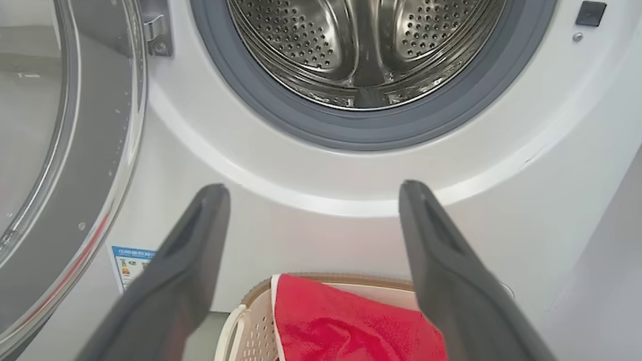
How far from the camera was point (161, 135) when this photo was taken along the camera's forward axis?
48.1 centimetres

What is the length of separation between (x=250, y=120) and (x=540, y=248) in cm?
36.1

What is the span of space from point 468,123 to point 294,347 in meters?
0.330

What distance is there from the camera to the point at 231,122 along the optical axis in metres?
0.495

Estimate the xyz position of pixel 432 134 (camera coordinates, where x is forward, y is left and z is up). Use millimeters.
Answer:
(475, -122, 51)

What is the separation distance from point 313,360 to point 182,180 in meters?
0.264

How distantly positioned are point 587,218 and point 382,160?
0.226 meters

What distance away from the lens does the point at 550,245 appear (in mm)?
499

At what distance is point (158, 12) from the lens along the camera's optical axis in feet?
1.343

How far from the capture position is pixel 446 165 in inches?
19.33

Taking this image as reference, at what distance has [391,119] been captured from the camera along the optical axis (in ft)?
1.552

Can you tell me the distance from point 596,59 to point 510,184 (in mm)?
150

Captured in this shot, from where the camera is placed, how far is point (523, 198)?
0.483 m

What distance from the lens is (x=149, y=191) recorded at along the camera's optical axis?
51.7 cm

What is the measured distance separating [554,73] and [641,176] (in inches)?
37.90

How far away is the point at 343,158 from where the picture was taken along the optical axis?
1.652 feet

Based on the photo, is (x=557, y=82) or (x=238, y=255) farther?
(x=238, y=255)

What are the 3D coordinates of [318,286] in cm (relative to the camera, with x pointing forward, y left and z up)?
(54.3, 0.3, -13.0)

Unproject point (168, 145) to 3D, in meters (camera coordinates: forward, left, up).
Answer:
(0.489, 0.172, 0.039)
